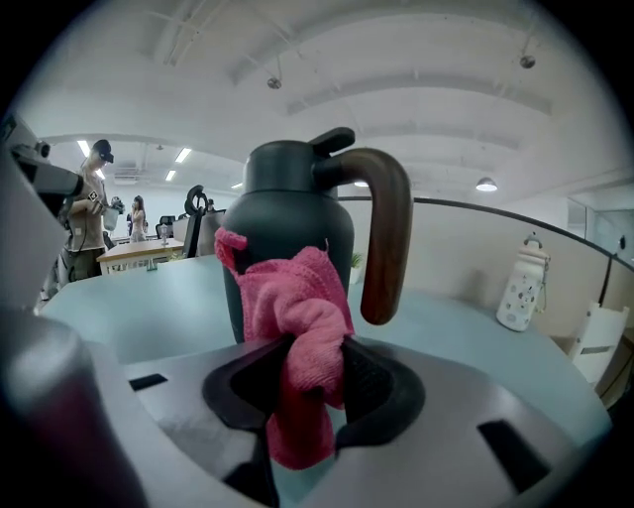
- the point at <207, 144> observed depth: 1.67 meters
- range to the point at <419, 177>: 4.20 meters
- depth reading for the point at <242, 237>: 0.11 meters
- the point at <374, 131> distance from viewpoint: 3.00 meters
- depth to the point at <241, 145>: 2.12 meters
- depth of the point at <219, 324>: 0.19 meters
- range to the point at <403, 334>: 0.19 meters
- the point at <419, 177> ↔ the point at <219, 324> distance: 6.19 meters
